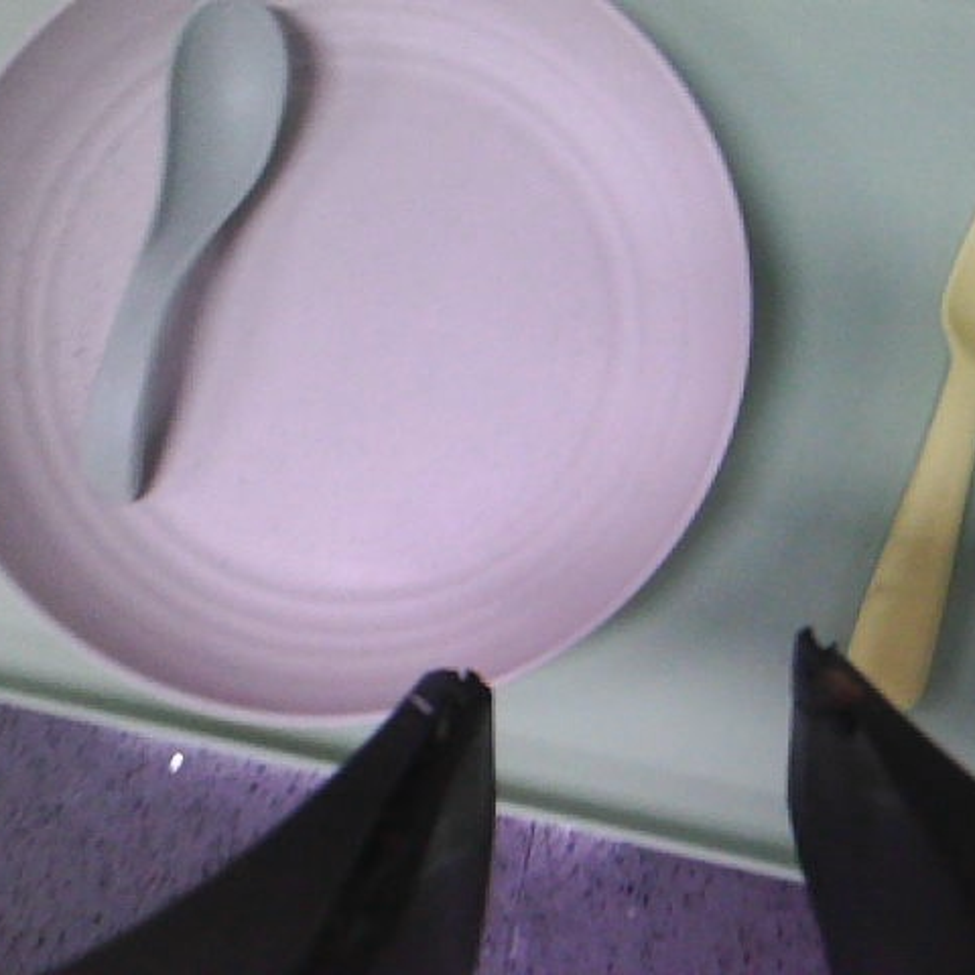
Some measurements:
Q: What's the remaining forward stroke to the tray at <864, 116>?
A: 21.4 cm
Q: After a 40 cm push forward along its pointing axis, is the end effector still shy of the plate at <468, 346>?
A: No
Q: If the end effector should aim straight at the tray at <864, 116>, what in-plane move is needed?
A: Right: 6.8 cm; up: 6.3 cm
Q: how do i move the hand so it points straight at the plate at <468, 346>, left/right and up/down
A: Left: 4.8 cm; up: 0.1 cm
